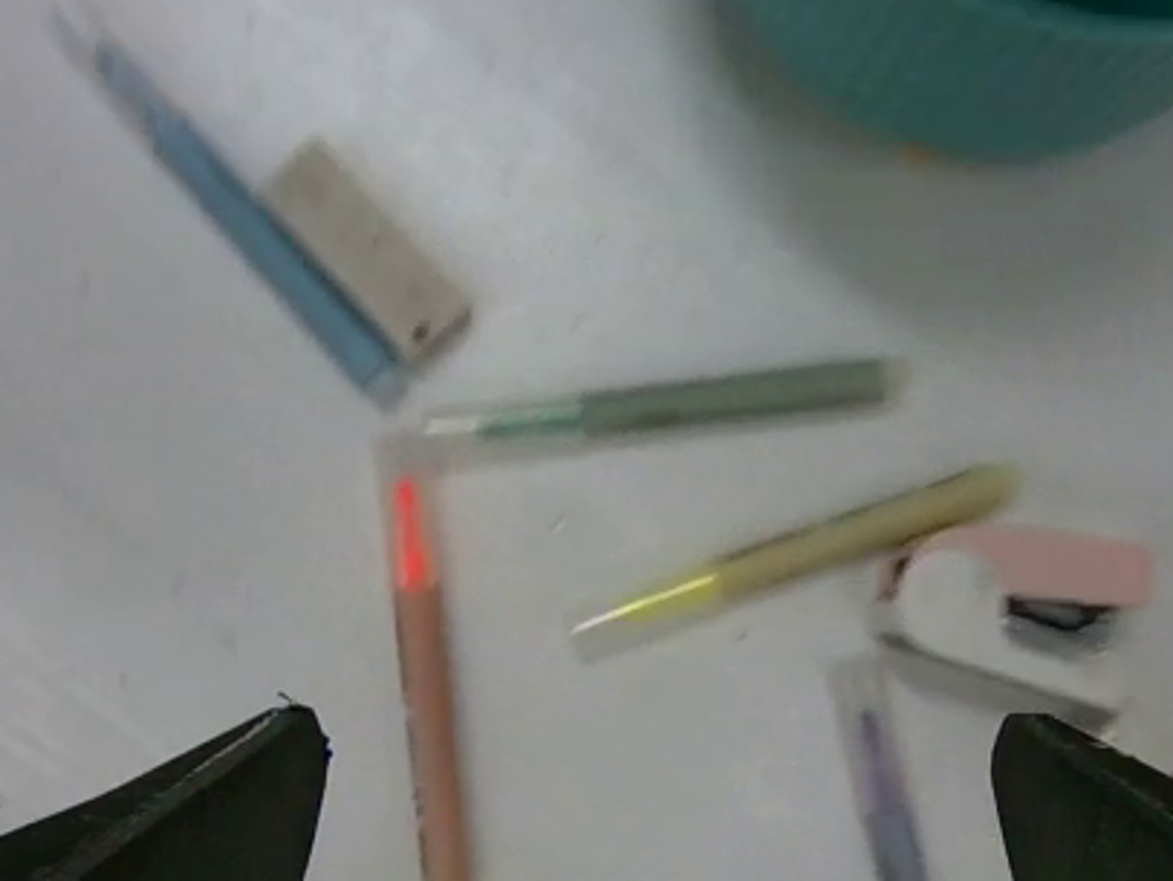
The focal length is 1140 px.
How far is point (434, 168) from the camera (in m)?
0.28
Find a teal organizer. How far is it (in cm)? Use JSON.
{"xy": [986, 24], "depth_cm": 20.4}
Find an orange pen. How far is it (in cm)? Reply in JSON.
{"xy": [426, 680], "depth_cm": 27.9}
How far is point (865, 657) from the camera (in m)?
0.29
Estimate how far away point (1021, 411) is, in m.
0.30
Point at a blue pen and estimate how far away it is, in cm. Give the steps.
Position in the image: (183, 148)
Endpoints: (58, 10), (401, 398)
Size in the image = √((401 - 58)² + (398 - 10)²) = 518 px
Physical size ≈ 12.6 cm
Distance = focal length × physical size / size in the image = 1140 × 12.6 / 518 = 27.7 cm
